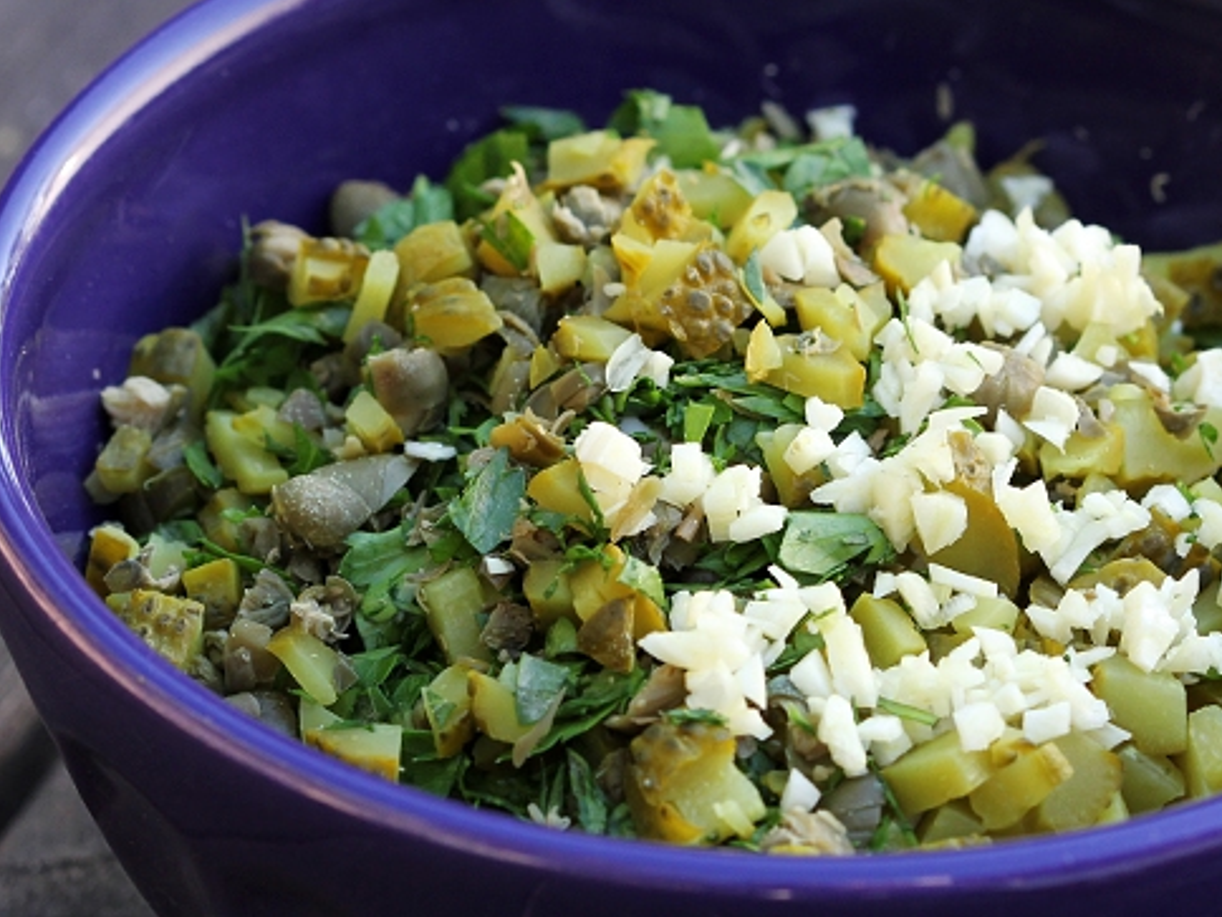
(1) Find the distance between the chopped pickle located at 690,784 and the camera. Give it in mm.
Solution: 244
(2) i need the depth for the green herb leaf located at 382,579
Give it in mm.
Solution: 267
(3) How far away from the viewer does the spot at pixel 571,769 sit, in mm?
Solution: 253
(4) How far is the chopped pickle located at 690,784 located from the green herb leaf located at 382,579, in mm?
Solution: 38
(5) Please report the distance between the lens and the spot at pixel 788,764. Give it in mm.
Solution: 248
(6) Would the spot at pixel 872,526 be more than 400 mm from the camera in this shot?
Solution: No
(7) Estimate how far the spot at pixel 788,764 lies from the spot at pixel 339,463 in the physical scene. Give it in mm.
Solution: 53
